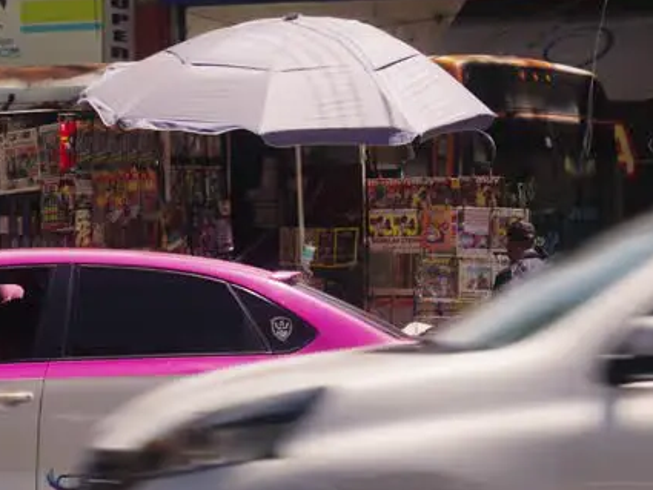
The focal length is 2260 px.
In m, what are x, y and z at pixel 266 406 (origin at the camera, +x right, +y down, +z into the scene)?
(-0.16, 0.43, 6.06)

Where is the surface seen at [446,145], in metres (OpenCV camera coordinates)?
(0.83, -0.69, 15.77)

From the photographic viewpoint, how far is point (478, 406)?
19.6 ft

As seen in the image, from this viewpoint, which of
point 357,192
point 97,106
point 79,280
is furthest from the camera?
point 357,192

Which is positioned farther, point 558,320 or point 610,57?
point 610,57

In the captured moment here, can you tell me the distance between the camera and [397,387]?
606 cm

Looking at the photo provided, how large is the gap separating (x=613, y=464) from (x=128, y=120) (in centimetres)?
851

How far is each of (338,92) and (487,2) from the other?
1233cm

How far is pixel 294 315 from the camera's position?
953 cm

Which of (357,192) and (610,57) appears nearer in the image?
(357,192)

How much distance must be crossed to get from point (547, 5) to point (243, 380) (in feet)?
64.4

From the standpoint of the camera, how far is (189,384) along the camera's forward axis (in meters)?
6.53

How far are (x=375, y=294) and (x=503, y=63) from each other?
185cm

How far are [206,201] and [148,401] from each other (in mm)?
10141

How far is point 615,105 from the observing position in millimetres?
24515

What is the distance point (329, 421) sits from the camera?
6027mm

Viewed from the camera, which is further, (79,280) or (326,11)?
(326,11)

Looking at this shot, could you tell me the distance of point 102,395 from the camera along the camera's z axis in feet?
30.6

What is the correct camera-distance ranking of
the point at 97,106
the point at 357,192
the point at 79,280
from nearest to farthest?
the point at 79,280 < the point at 97,106 < the point at 357,192

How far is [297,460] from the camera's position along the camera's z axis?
5988mm

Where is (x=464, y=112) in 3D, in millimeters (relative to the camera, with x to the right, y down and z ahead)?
(865, -826, 14210)

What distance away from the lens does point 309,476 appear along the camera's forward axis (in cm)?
596

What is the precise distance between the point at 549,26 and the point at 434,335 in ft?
61.4
